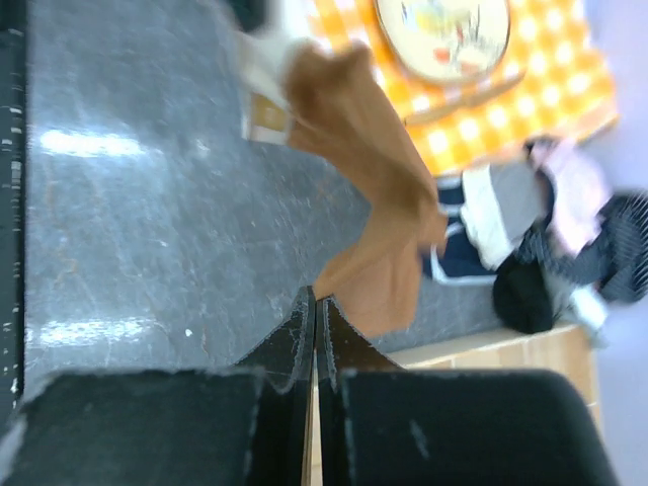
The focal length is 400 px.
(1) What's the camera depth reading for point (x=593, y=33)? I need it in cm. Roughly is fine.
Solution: about 60 cm
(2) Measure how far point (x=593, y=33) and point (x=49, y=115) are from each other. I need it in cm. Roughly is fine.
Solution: about 74 cm
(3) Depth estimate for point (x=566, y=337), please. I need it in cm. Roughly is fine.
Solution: about 56 cm
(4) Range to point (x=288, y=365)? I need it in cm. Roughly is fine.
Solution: about 8 cm
